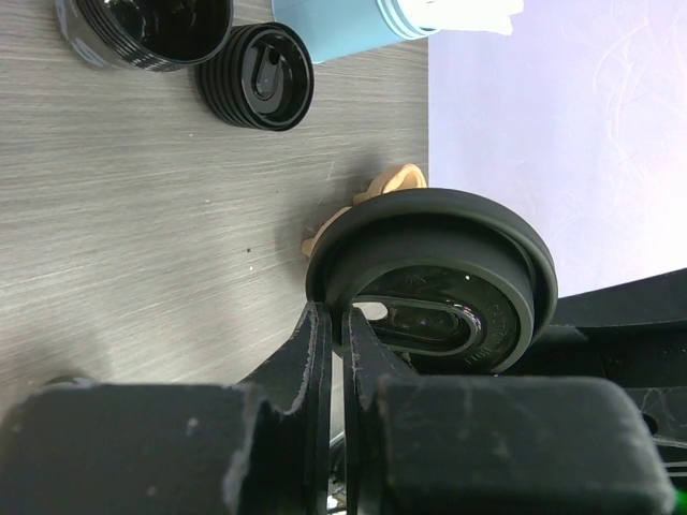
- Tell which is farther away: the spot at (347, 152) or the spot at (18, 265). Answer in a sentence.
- The spot at (347, 152) is the farther one.
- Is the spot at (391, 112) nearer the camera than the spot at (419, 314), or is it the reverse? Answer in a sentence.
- The spot at (419, 314) is in front.
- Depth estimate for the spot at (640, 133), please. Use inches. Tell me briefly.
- 21.6 inches, roughly.
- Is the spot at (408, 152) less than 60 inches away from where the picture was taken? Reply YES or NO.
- YES.
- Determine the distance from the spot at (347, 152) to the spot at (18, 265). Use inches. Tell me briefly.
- About 15.0 inches, straight-line.
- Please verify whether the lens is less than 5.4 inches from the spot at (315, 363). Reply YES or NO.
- YES.
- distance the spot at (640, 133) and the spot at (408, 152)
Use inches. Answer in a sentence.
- I get 12.2 inches.
